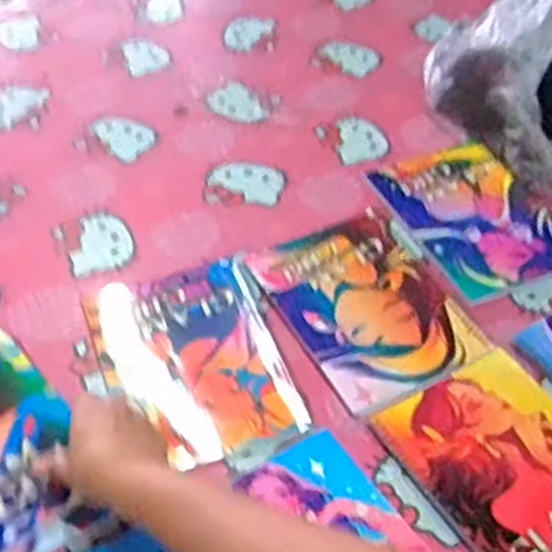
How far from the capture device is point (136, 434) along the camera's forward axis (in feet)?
1.737

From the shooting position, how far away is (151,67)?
3.189 feet

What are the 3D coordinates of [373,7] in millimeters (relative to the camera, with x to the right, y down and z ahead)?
(130, -358, 1086)

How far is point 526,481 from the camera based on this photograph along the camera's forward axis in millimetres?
593

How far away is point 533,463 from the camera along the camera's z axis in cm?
60.9

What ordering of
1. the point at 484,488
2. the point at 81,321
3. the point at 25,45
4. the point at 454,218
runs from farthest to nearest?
1. the point at 25,45
2. the point at 454,218
3. the point at 81,321
4. the point at 484,488

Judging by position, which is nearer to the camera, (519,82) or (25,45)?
(519,82)

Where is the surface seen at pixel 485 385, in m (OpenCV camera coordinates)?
(0.176, 0.093, 0.657)

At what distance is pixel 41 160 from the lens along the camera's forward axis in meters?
0.838

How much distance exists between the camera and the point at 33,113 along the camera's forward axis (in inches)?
34.96

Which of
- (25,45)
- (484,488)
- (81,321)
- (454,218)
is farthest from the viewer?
(25,45)

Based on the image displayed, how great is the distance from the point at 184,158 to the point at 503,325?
0.377 m

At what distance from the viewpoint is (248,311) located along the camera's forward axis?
681mm

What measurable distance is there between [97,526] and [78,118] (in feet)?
1.652

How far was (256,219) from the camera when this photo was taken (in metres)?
0.788

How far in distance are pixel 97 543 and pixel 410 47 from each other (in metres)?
0.725

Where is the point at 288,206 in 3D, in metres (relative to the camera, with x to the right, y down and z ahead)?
(0.012, -0.070, 0.808)

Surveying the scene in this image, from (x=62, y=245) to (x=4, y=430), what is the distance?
0.218m

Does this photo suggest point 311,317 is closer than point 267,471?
No

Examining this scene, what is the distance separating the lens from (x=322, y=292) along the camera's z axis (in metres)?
0.723

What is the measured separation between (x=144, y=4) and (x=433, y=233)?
21.68 inches

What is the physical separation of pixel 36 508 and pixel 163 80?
0.573m
